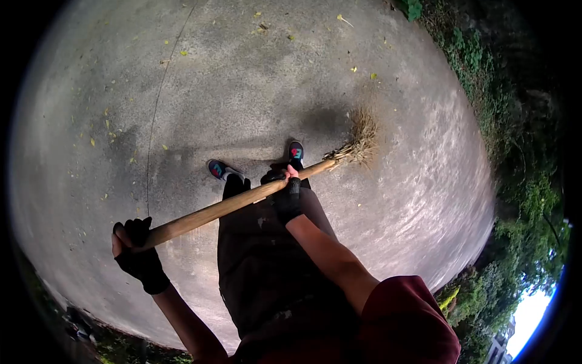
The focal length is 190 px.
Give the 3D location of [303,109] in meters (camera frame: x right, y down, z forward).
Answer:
(0.073, -0.427, 1.102)

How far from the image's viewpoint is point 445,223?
98.03 inches

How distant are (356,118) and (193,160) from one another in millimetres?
988

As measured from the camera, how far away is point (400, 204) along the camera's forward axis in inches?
68.57

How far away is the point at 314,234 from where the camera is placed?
0.418 meters

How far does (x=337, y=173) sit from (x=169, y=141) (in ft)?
3.809

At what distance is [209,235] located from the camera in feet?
4.058

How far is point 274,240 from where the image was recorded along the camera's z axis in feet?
1.560

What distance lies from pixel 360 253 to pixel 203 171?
172.3 centimetres

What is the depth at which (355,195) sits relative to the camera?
1482mm

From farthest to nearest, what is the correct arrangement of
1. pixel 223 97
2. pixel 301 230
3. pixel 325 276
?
1. pixel 223 97
2. pixel 301 230
3. pixel 325 276

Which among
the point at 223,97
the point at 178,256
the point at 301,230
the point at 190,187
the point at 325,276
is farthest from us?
the point at 178,256

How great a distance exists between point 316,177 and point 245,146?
54.0 centimetres

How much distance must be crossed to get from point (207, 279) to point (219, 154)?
1.128 metres

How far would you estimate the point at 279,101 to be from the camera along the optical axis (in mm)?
1043

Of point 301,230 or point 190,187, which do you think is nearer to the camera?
point 301,230

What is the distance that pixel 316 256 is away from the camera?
0.391 metres

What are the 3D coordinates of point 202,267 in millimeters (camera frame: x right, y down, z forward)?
(-748, 738, 1308)

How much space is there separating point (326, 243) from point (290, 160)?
78.4 centimetres

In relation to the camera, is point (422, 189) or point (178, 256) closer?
point (178, 256)

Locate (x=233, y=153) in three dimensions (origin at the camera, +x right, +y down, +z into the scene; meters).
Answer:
(-0.349, -0.154, 1.072)

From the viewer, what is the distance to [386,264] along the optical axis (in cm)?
213.8

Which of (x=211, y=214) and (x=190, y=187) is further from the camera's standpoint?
(x=190, y=187)
